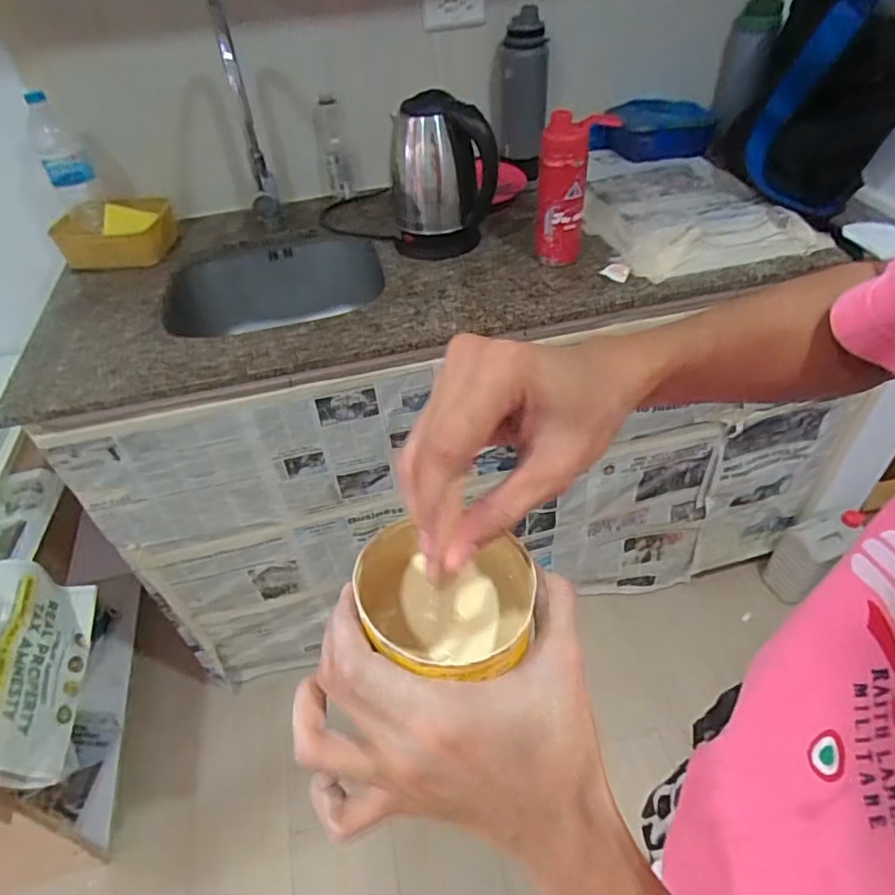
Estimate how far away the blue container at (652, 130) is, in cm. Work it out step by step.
Opposite edges: (590, 132), (715, 132)
Real span ≈ 27.9 cm
Span in pixels = 715 − 590 = 125 px
Focal length ≈ 600 px
Depth = focal length × real span ÷ span in pixels = 600 × 27.9 ÷ 125 = 133.9 cm
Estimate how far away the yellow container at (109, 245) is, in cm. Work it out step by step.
Opposite edges: (50, 236), (178, 227)
Real span ≈ 23.5 cm
Span in pixels = √((178 − 50)² + (236 − 227)²) = 128 px
Depth = focal length × real span ÷ span in pixels = 600 × 23.5 ÷ 128 = 110.2 cm
